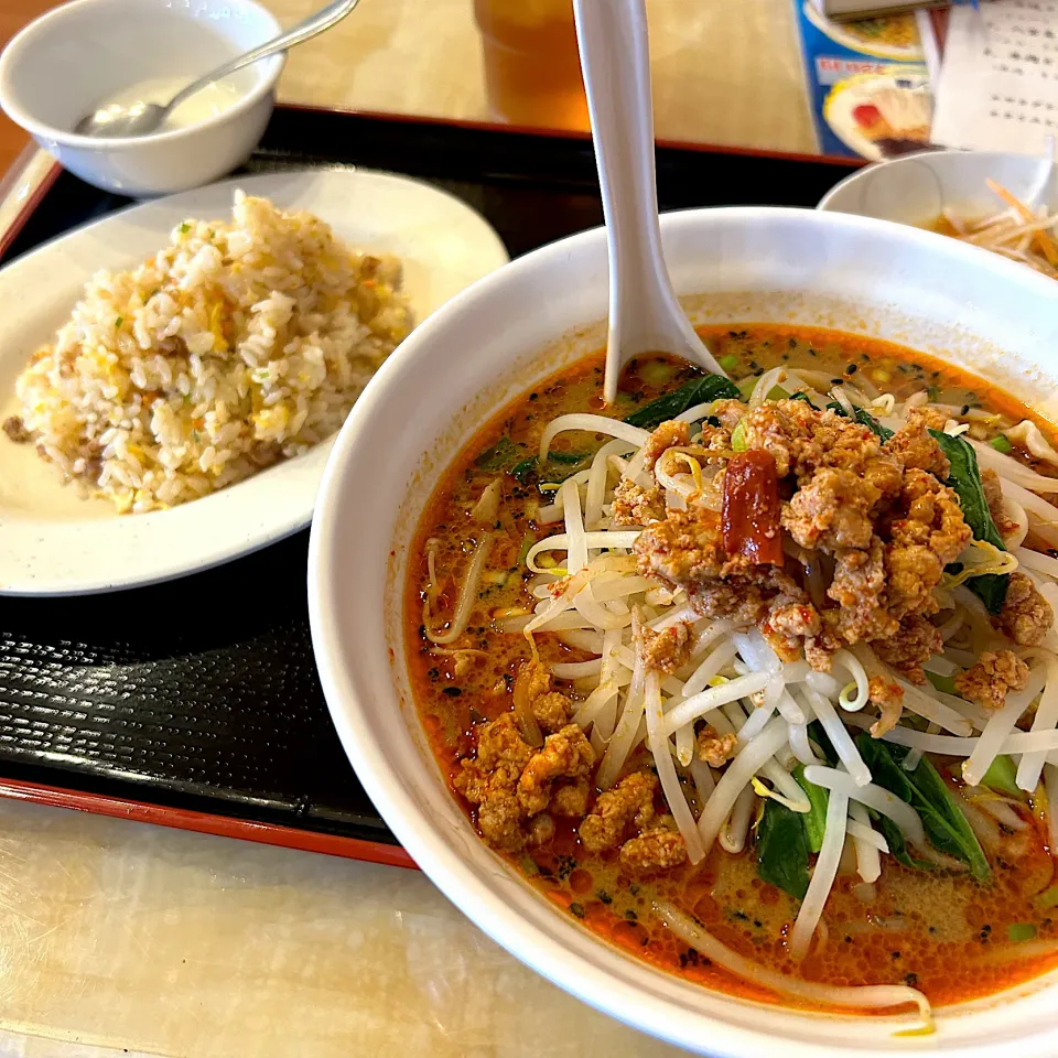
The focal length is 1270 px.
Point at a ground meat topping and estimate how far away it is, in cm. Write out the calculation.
Position in the image: (826, 532)
Edges: (640, 572), (958, 506)
Size in the image = sqrt((958 - 640)^2 + (572 - 506)^2) = 325 px
Physical size ≈ 7.5 cm
Depth = focal length * physical size / size in the image = 1270 * 7.5 / 325 = 29.3 cm
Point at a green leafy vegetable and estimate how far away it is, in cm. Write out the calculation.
Position in the image: (973, 514)
Edges: (951, 436), (1000, 608)
Size in the image = sqrt((1000 - 951)^2 + (608 - 436)^2) = 179 px
Physical size ≈ 4.6 cm
Depth = focal length * physical size / size in the image = 1270 * 4.6 / 179 = 32.6 cm
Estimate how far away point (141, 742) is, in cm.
37.9
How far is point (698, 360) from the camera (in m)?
0.393
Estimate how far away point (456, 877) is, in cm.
27.4
